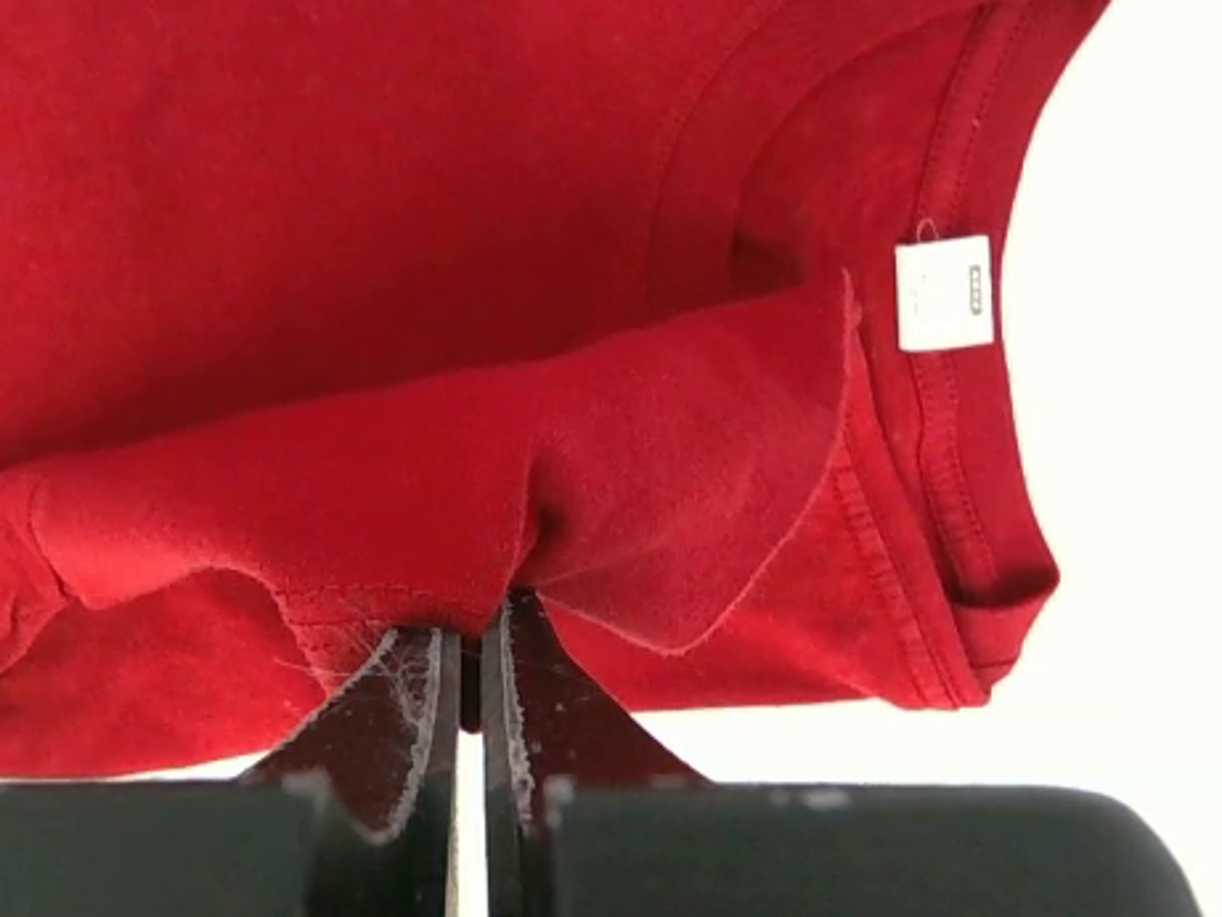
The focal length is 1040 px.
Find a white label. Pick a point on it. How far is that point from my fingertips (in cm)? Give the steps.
Where the fingertips would meet: at (474, 590), depth ~ 14.9 cm
White label: at (944, 276), depth ~ 24.4 cm
Forward = object depth - fingertip depth = 24.4 - 14.9 = 9.5 cm
Right of the fingertips ~ 11.0 cm
Down from the fingertips ~ -6.1 cm
Total distance = sqrt(forward**2 + right**2 + down**2) = sqrt(9.5**2 + 11.0**2 + (-6.1)**2) = 15.8 cm
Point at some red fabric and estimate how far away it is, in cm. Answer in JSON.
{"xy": [223, 242], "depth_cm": 25.2}
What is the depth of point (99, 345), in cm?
26.0
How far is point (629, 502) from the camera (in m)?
0.153
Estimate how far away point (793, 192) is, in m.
0.245
